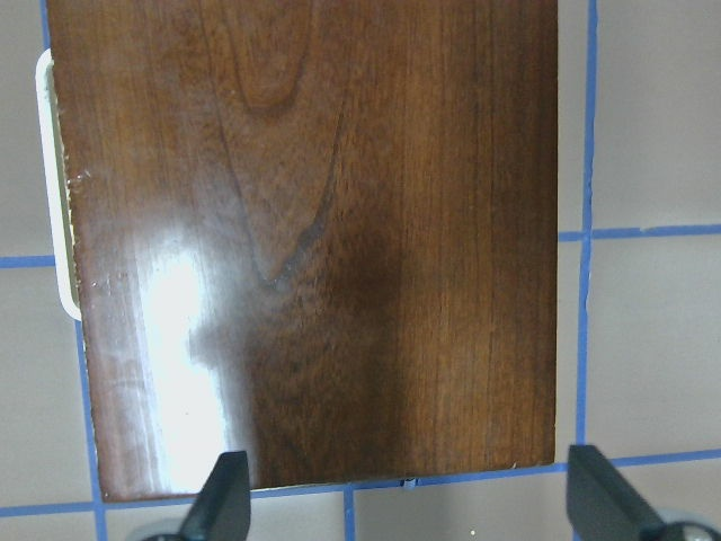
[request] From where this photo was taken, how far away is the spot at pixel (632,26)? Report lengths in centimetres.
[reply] About 48.9 centimetres
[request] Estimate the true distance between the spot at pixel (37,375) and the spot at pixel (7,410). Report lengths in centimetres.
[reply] About 4.5 centimetres
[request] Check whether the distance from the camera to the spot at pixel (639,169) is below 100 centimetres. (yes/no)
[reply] Yes
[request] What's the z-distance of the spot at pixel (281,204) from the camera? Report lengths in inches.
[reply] About 10.9 inches
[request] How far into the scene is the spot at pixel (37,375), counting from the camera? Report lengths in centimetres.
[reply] About 48.4 centimetres
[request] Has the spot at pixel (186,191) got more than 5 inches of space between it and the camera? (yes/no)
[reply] Yes
